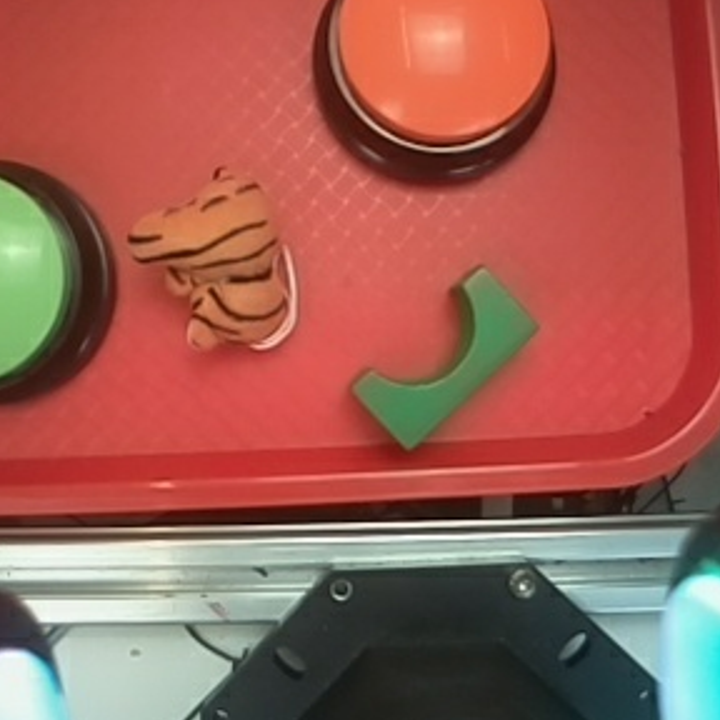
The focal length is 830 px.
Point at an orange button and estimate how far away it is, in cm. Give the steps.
Location: (441, 48)
Edges: (326, 43), (551, 43)
Span in pixels = 551 - 326 = 225 px
True span ≈ 7.5 cm
Distance from the camera = focal length · true span / span in pixels = 830 · 7.5 / 225 = 27.7 cm
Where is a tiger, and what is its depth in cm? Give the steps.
Location: (213, 256)
Edges: (186, 204), (275, 346)
Span in pixels = √((275 - 186)² + (346 - 204)²) = 168 px
True span ≈ 5.9 cm
Distance from the camera = focal length · true span / span in pixels = 830 · 5.9 / 168 = 29.1 cm
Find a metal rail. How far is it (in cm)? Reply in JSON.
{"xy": [236, 558], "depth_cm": 29.3}
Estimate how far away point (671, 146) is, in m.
0.310
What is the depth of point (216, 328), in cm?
27.7
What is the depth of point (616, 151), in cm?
30.9
